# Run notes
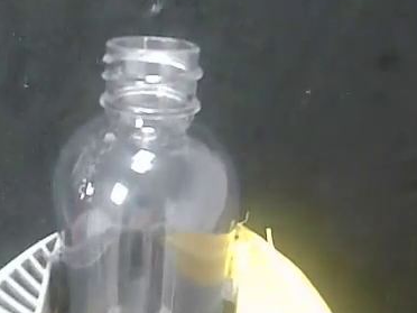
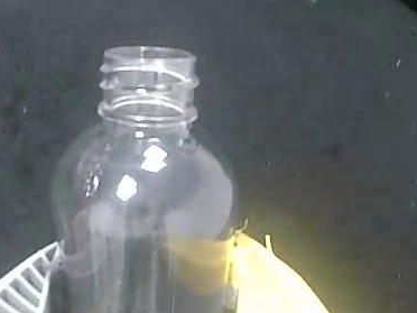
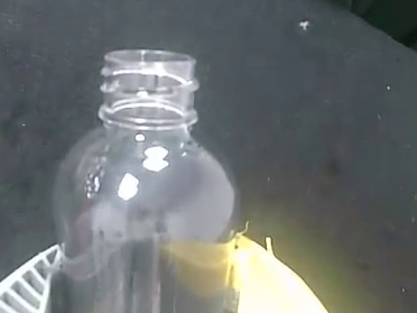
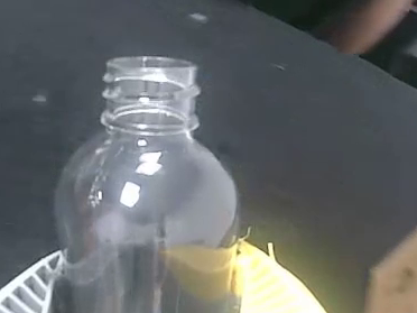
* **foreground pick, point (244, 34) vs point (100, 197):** Point (100, 197)
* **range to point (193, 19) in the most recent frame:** 379mm
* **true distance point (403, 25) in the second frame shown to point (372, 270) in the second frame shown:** 207mm
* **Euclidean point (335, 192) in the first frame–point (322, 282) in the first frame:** 39mm
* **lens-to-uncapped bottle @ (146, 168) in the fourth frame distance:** 101mm
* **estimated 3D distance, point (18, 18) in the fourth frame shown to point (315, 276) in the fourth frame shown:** 230mm
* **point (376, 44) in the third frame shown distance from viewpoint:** 412mm
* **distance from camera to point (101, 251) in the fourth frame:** 100mm
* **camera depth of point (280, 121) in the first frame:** 234mm
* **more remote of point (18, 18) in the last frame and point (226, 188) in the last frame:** Point (18, 18) in the last frame
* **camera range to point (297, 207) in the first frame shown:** 221mm
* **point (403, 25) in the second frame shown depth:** 389mm
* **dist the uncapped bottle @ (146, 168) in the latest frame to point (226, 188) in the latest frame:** 18mm
